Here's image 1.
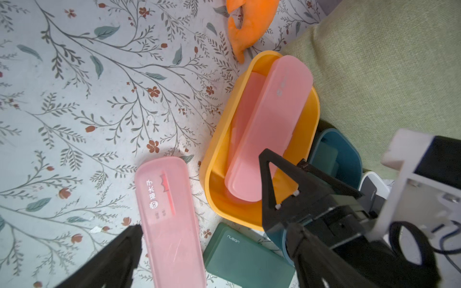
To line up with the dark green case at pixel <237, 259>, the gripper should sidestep right.
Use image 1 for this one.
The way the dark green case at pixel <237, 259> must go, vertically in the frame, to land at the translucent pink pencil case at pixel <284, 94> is up.
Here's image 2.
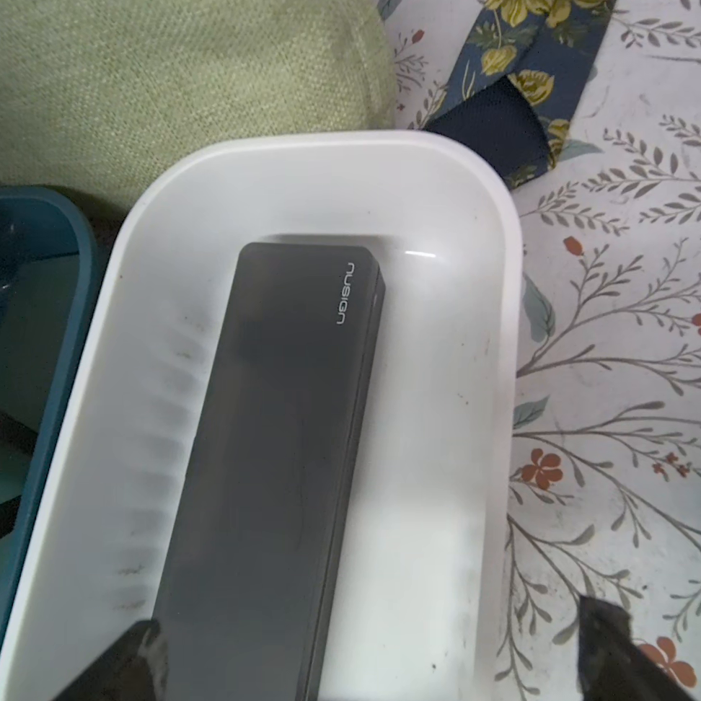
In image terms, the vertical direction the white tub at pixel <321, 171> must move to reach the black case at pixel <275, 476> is down.
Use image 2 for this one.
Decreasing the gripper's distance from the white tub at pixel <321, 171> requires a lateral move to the left.
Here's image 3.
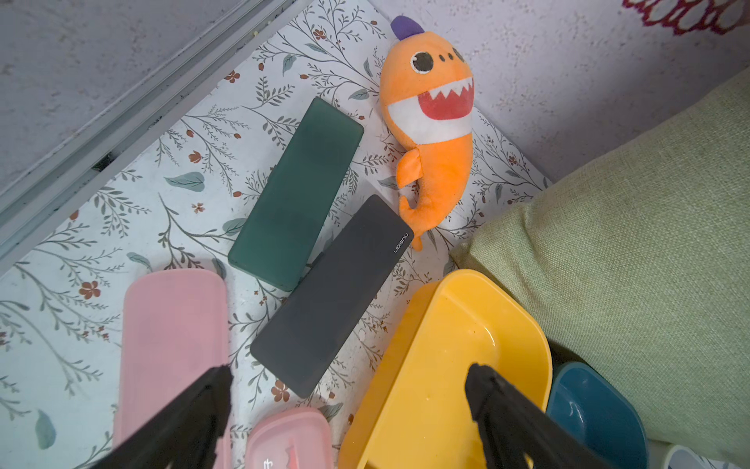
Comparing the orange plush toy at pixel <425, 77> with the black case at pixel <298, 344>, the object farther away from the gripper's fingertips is the orange plush toy.
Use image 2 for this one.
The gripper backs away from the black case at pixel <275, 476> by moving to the right.
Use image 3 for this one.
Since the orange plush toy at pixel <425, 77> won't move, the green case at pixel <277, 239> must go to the right in the image to meet it.
